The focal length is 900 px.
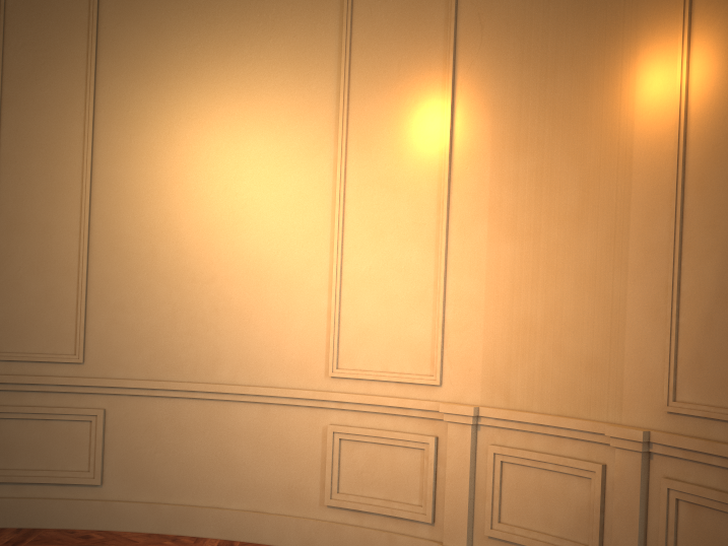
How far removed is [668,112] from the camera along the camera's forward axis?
3.65m

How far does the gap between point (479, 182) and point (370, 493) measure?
69.1 inches

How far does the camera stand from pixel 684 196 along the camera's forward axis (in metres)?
3.54

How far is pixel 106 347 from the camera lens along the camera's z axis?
5373 millimetres

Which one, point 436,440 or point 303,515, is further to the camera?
point 303,515

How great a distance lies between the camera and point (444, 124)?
469cm

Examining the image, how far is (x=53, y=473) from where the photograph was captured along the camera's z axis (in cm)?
533

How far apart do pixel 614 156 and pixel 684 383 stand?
3.43 feet

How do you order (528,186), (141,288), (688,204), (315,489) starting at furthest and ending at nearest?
(141,288), (315,489), (528,186), (688,204)

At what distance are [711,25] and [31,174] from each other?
151 inches

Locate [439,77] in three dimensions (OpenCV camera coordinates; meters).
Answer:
(0.39, -1.01, 4.73)

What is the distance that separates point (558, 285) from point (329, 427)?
5.17 feet

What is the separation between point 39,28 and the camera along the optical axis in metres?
5.48

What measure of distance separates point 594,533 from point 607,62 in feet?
6.78

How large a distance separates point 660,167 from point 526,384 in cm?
119

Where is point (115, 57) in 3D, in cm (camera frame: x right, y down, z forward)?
(-145, -126, 546)

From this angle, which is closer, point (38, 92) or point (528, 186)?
point (528, 186)

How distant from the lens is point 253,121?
528 cm

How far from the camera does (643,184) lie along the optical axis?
3.74 m

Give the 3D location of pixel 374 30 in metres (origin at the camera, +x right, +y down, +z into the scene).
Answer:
(0.06, -1.31, 4.99)

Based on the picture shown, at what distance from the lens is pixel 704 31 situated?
3513 mm

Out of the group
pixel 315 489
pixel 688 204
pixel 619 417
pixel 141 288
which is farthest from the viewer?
pixel 141 288
